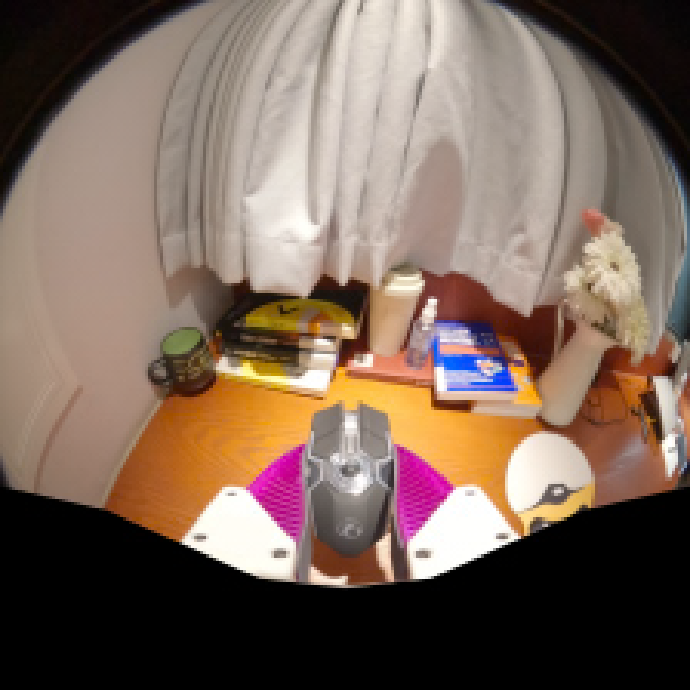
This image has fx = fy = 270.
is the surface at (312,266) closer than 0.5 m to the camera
yes
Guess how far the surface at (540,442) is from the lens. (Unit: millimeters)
Around 367 mm.
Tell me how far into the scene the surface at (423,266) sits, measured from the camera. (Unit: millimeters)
About 446 mm from the camera.
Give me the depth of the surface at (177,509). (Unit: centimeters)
26.1 cm, roughly.
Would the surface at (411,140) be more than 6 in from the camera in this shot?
yes
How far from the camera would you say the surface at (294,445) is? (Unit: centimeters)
37.5 cm from the camera.
